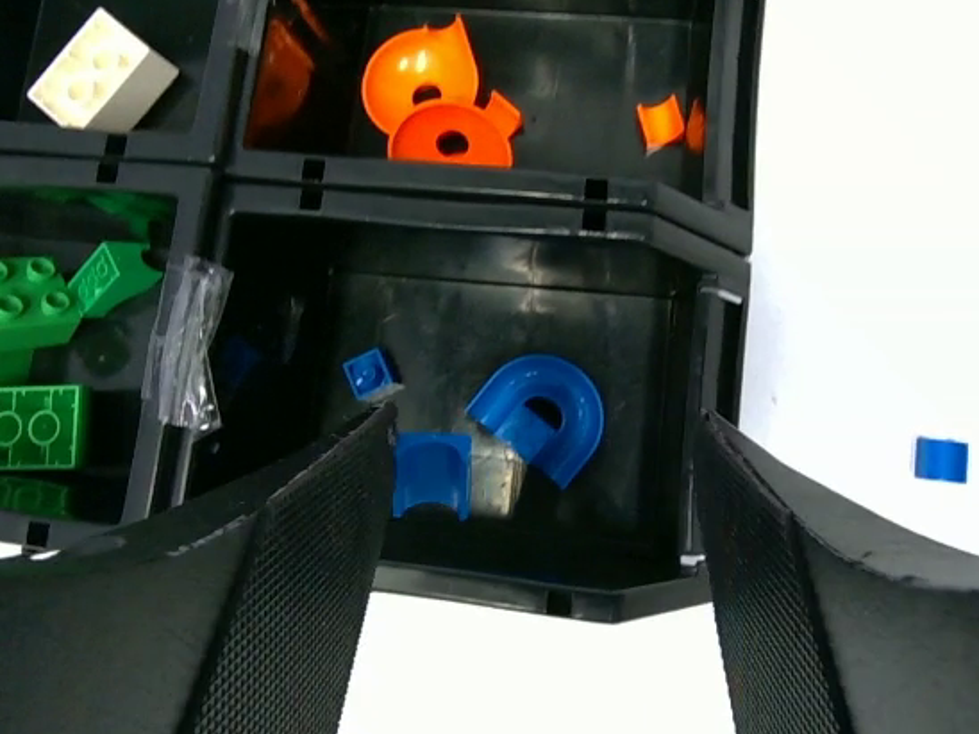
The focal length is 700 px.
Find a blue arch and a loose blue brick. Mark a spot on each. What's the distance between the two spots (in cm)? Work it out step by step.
Blue arch: pixel (536, 417), depth: about 26.3 cm
Loose blue brick: pixel (942, 459), depth: about 26.9 cm
Difference across the image: about 15.7 cm
Depth difference = 26.9 - 26.3 = 0.6 cm
Straight-line distance = sqrt(difference across the image^2 + depth difference^2) = sqrt(15.7^2 + 0.6^2) = 15.7 cm
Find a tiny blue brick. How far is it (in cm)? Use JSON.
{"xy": [372, 374], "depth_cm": 27.9}
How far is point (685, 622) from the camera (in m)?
0.270
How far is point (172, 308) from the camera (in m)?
0.208
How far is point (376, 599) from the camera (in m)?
0.278
